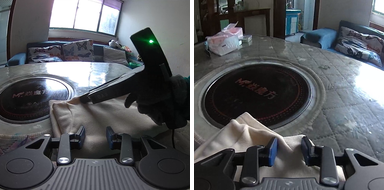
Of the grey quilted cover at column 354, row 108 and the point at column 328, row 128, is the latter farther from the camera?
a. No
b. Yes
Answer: a
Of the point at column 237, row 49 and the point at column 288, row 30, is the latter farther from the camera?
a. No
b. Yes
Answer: b
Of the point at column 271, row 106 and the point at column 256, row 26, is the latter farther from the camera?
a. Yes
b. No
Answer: a
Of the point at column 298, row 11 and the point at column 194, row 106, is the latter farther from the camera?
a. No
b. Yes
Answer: a
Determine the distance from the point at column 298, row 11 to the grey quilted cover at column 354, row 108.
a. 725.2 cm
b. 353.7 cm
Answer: b
